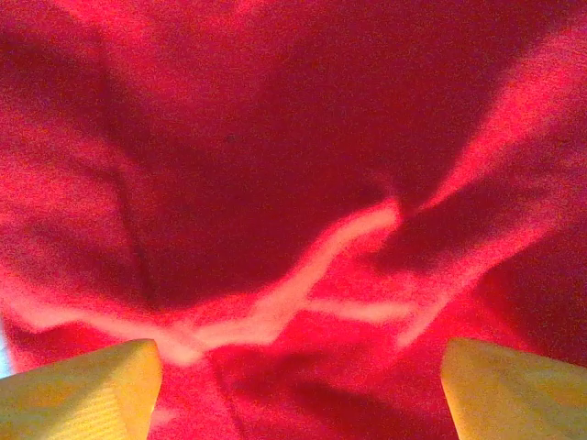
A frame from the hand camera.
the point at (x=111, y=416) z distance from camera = 7.1 cm.
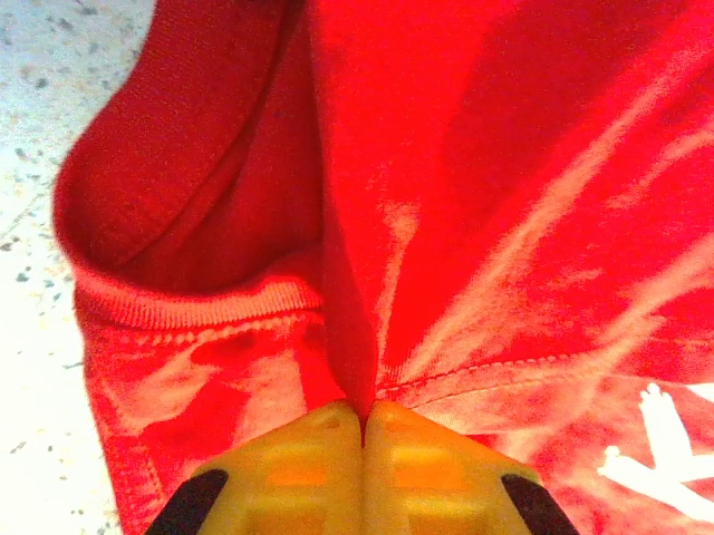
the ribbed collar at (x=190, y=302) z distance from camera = 10.0 cm.
